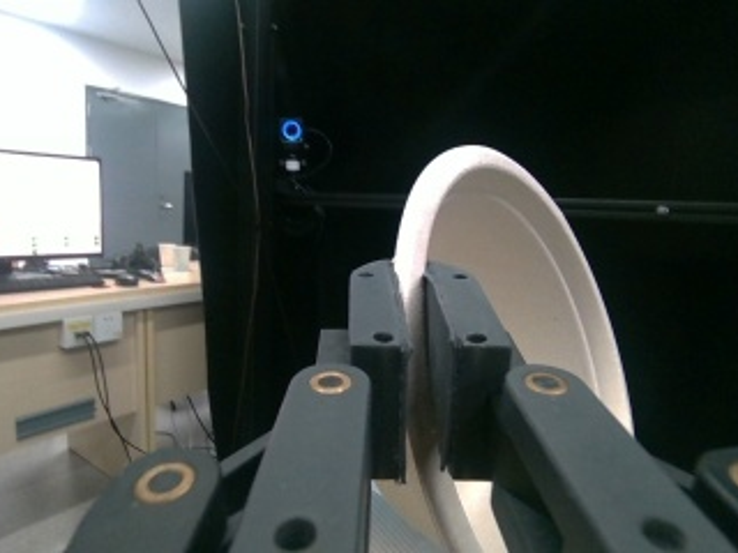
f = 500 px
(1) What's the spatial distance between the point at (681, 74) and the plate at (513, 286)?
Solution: A straight line from the point at (681, 74) to the plate at (513, 286) would be 99 cm long.
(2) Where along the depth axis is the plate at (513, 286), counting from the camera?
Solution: The distance between the lens and the plate at (513, 286) is 22 cm.
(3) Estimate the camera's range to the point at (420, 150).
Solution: The point at (420, 150) lies at roughly 133 cm from the camera.
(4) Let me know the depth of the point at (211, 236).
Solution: The point at (211, 236) sits 146 cm from the camera.
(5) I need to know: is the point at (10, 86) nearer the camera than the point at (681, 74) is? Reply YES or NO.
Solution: NO
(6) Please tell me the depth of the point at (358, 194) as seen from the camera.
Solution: From where the picture was taken, the point at (358, 194) is about 143 cm away.
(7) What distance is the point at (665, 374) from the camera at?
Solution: Relative to the camera, the point at (665, 374) sits at a depth of 104 cm.
